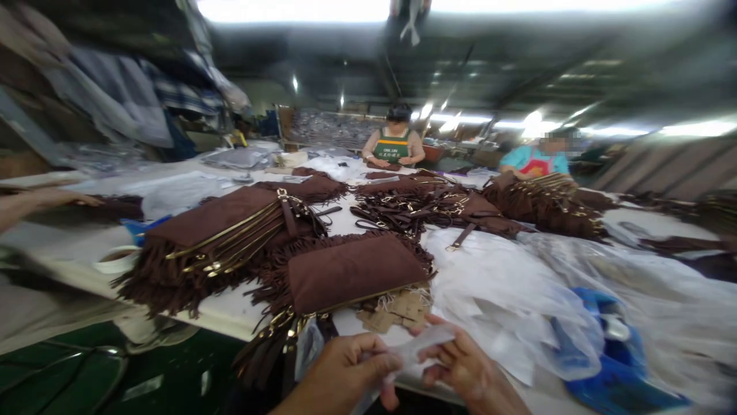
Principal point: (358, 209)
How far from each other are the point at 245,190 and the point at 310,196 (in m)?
0.350

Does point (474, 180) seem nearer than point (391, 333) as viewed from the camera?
No

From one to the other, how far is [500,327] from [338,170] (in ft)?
3.610

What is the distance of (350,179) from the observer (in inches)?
49.52

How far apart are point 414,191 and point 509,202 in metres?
0.416

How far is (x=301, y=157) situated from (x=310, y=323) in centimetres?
144.1

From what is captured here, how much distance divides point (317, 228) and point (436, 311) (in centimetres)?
41.7

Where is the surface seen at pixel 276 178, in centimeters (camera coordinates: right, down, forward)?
(-49.6, -25.3, 109.0)

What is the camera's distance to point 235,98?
1.251 metres

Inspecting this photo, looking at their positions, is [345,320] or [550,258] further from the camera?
[550,258]

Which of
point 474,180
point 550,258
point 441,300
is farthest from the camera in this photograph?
point 474,180

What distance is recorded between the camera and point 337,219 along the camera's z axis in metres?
0.728

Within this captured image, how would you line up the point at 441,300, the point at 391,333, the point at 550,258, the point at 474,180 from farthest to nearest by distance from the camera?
the point at 474,180, the point at 550,258, the point at 441,300, the point at 391,333

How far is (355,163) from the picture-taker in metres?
1.365

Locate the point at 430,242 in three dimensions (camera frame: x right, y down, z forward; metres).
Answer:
(0.232, 0.140, 0.578)

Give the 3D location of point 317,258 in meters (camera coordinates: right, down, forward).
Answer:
(-0.092, 0.143, 0.402)

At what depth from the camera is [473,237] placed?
58.3 centimetres

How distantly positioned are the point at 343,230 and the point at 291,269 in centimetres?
27.4

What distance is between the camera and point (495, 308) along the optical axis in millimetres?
397

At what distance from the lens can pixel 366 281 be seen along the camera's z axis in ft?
1.173

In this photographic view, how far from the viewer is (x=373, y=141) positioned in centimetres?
175.1

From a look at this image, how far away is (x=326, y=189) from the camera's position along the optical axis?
0.962m

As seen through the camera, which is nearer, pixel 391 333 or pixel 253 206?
pixel 391 333
